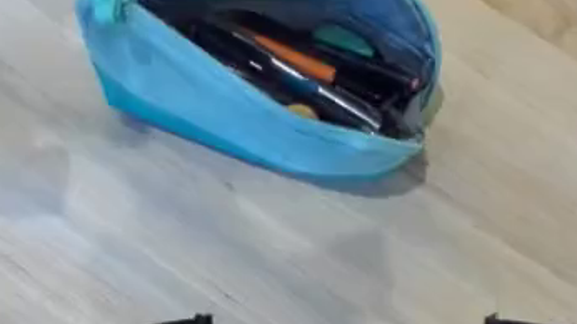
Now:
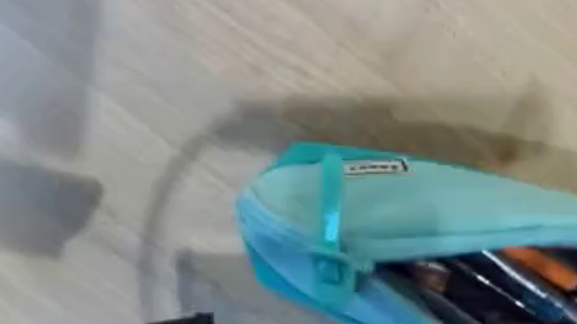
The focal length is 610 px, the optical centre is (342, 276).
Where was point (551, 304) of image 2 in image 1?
[312, 87]
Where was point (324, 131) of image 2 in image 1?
hidden
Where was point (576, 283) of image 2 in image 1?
[332, 74]
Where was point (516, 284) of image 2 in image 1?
[284, 74]
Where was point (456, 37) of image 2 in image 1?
out of view
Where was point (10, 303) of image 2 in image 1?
out of view
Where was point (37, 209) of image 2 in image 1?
out of view
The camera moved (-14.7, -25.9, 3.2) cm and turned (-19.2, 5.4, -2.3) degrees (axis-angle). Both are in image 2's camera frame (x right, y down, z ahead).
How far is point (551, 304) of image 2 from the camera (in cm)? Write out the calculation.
In image 1: (312, 87)
Lens distortion: small
With the camera's turn undone = (312, 87) rotated by (19.2, -5.4, 2.3) degrees = (256, -180)
Shift in y = -180 - 304 = -484 px
Pixels from centre = -180 - 276 = -456 px
Depth = (focal length * move down - pixels from centre * move ahead) / shift = (610 * (-25.9) - (-456) * 3.2) / (-484) = (-15799 - (-1459.2)) / (-484) = -14339.8 / (-484) = 29.6 cm
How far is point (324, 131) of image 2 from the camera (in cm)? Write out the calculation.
In image 1: hidden, so can't triangulate
Depth ~ 30.9 cm
